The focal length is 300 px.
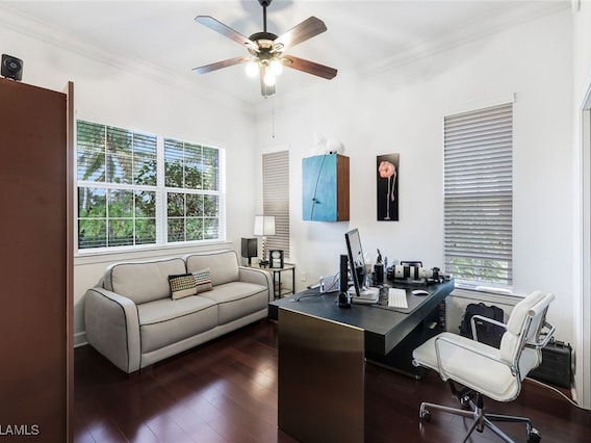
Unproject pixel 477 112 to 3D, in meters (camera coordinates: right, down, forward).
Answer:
(1.77, -1.06, 2.84)

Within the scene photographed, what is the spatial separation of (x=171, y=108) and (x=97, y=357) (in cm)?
292

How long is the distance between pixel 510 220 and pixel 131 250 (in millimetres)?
3973

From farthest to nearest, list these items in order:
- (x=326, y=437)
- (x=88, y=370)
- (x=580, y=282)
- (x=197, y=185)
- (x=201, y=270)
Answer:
(x=197, y=185), (x=201, y=270), (x=88, y=370), (x=580, y=282), (x=326, y=437)

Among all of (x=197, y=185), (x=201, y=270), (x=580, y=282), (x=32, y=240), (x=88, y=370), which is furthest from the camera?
(x=197, y=185)

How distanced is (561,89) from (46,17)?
178 inches

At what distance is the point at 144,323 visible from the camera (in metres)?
2.52

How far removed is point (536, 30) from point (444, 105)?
0.87 metres

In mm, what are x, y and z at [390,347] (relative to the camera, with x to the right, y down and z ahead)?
(487, 644, 1497)

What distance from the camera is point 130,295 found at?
294cm

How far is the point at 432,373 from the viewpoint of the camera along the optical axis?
2525 mm

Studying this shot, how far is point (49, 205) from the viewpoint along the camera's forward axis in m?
1.43

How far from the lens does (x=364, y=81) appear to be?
3592mm

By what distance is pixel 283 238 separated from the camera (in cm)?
453

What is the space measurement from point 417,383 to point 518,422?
26.5 inches

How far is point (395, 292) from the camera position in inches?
83.4

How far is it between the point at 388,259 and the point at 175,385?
2.46m

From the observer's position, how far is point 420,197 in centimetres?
317

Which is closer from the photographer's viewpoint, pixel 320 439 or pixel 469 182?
pixel 320 439

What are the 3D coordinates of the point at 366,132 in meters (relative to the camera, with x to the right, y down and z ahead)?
(0.88, -1.09, 3.60)

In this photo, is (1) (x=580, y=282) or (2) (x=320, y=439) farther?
(1) (x=580, y=282)

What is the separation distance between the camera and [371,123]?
355cm
